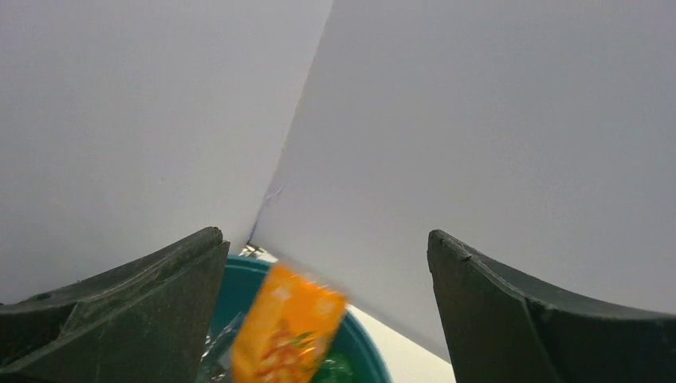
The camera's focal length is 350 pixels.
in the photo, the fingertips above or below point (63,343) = Above.
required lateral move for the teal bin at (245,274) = Left.
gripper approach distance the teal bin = 7.1 cm.
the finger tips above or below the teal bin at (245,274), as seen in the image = Above.
